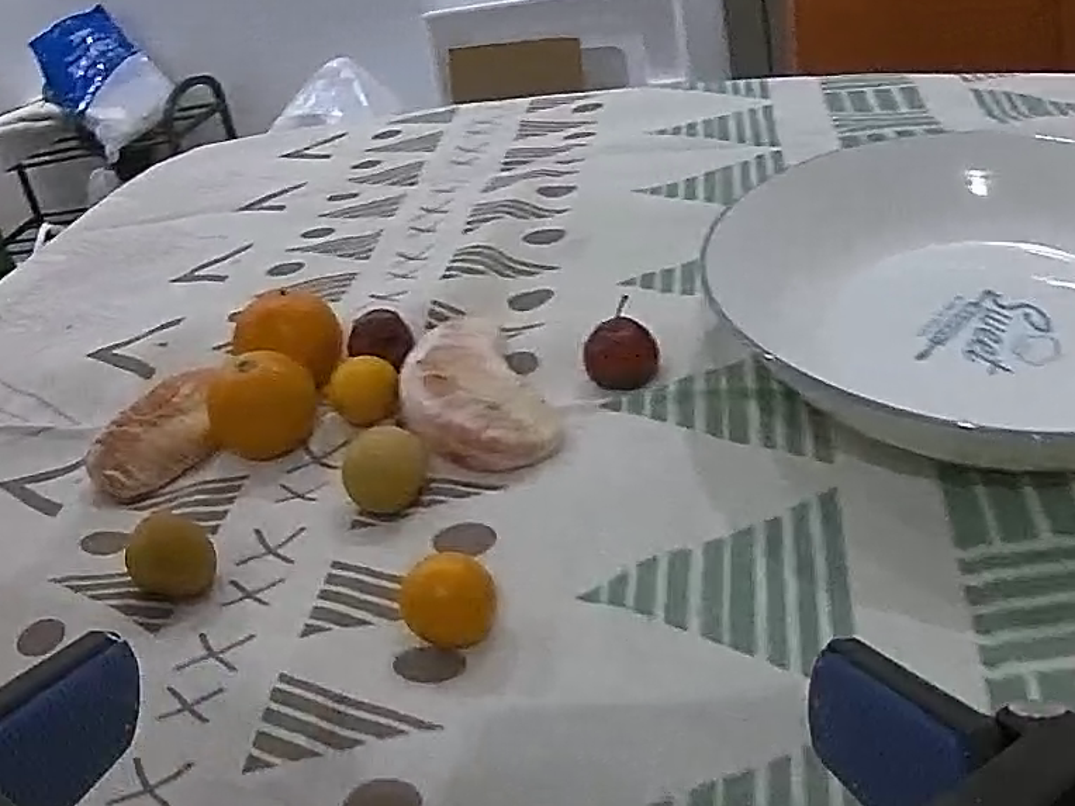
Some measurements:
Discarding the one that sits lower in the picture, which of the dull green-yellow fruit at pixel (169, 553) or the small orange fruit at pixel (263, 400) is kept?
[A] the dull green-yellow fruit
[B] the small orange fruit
[B]
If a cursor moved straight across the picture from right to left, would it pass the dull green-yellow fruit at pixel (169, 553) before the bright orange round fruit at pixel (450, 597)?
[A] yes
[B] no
[B]
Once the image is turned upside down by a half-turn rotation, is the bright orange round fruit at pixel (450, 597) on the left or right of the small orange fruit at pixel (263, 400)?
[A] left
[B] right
[A]
